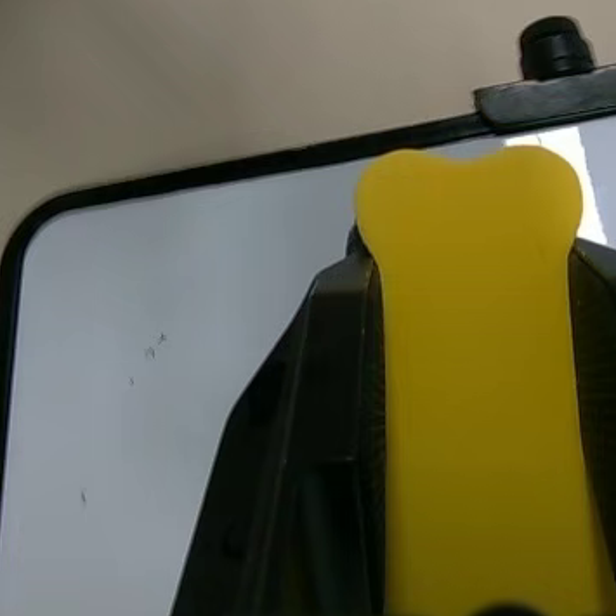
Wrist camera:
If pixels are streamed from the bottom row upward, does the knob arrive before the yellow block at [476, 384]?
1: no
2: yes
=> 1
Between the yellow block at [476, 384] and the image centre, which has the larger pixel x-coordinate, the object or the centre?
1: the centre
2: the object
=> 2
